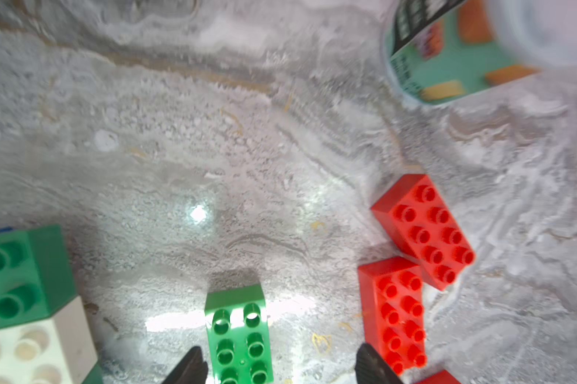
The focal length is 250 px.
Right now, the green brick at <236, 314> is 4.2 cm from the gripper tips.
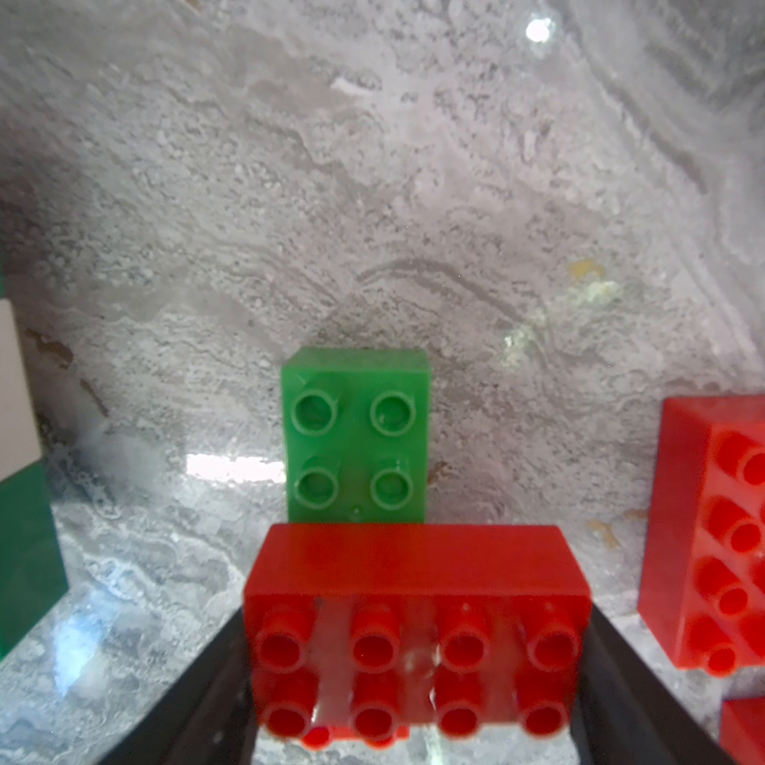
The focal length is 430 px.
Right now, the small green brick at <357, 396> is 4.8 cm from the gripper tips.
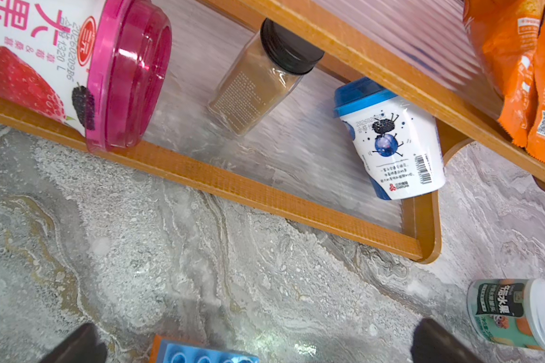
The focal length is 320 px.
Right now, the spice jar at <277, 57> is 15.2 cm from the gripper tips.
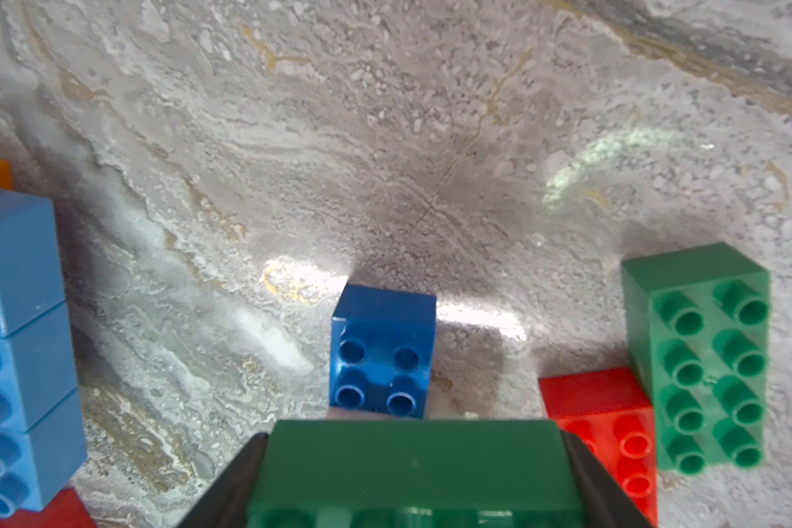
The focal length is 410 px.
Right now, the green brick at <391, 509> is 2.1 cm from the gripper tips.
